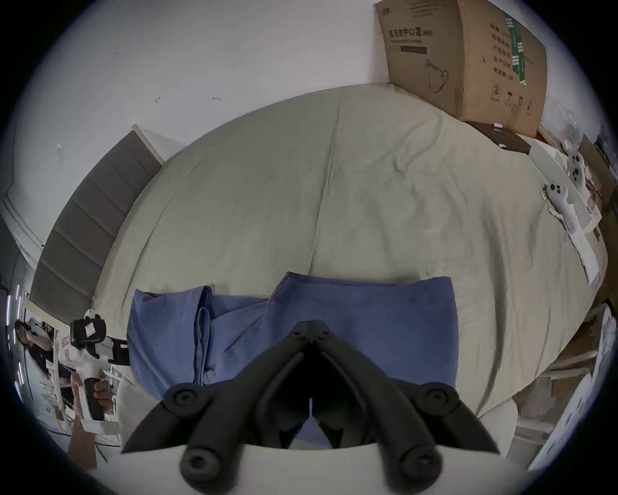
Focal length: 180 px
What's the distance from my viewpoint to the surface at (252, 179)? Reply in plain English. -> From the lens, the surface at (252, 179) is about 351 mm away.
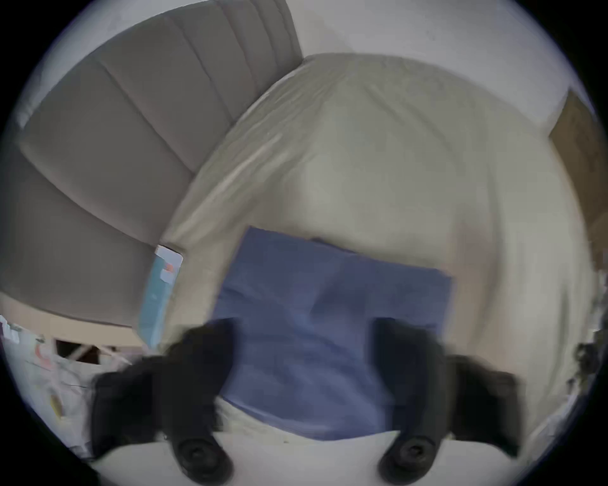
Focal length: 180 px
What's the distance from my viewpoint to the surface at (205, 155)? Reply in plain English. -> From the lens, the surface at (205, 155) is about 305 mm away.
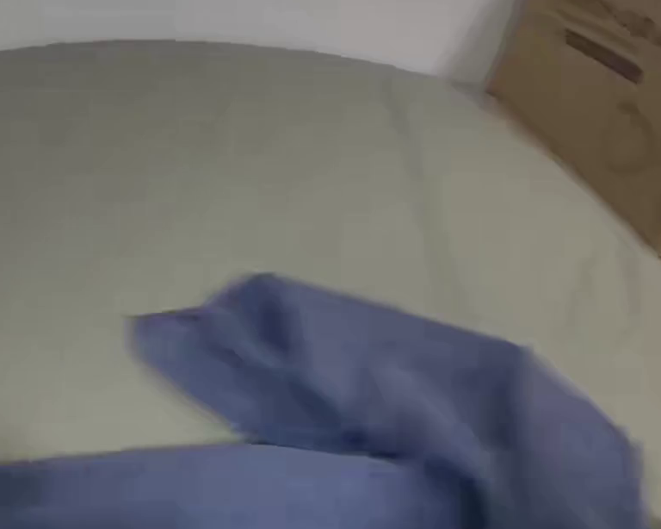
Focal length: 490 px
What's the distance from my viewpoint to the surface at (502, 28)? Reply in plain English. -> From the lens, the surface at (502, 28) is about 1008 mm away.
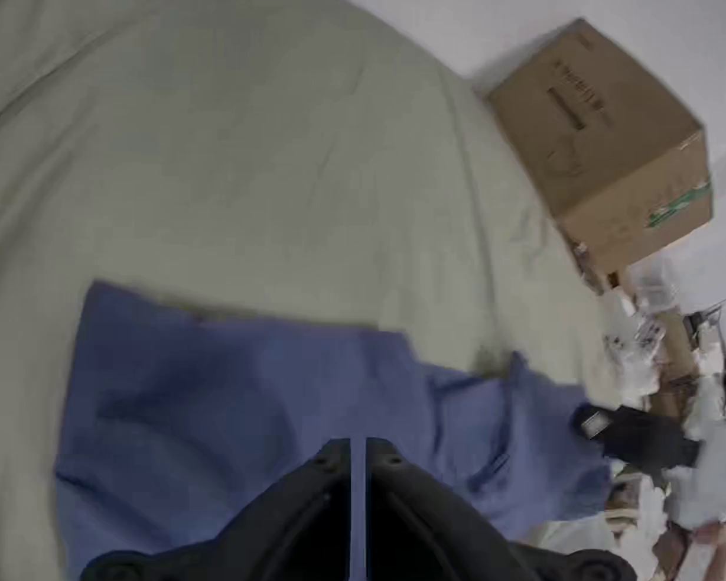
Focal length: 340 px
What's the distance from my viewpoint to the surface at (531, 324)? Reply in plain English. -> From the lens, the surface at (531, 324) is about 382 mm away.
